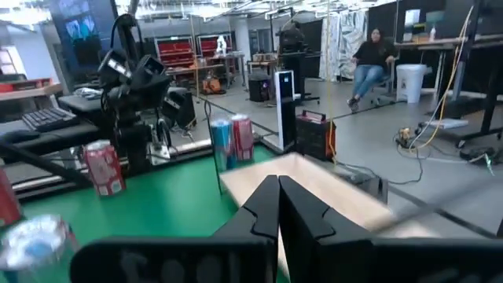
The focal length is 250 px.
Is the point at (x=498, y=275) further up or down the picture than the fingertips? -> Down.
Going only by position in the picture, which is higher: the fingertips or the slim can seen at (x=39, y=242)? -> The fingertips.
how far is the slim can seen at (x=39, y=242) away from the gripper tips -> 27.9 cm.
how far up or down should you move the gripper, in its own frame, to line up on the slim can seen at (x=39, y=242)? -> 12.6 cm down.
